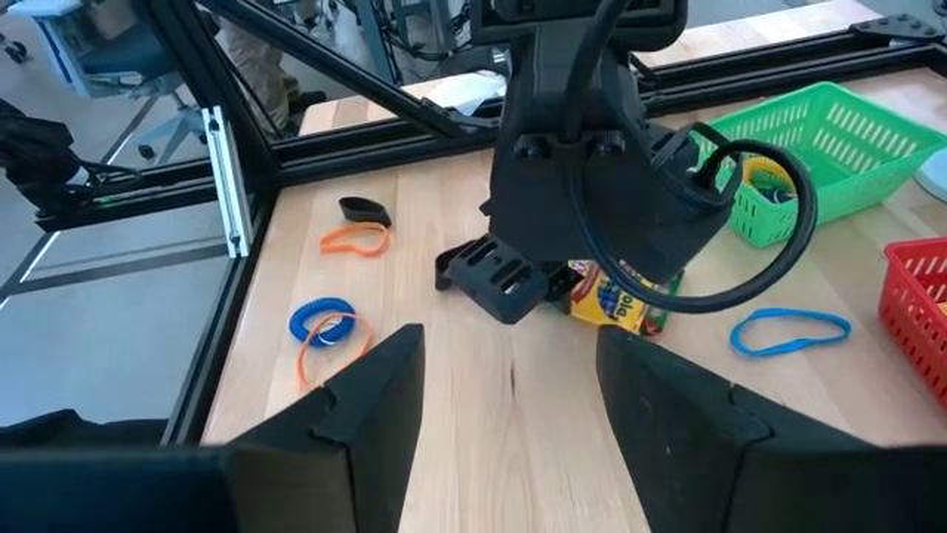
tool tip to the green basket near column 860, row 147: 45 cm
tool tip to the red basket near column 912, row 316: 30 cm
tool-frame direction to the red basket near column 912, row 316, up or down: down
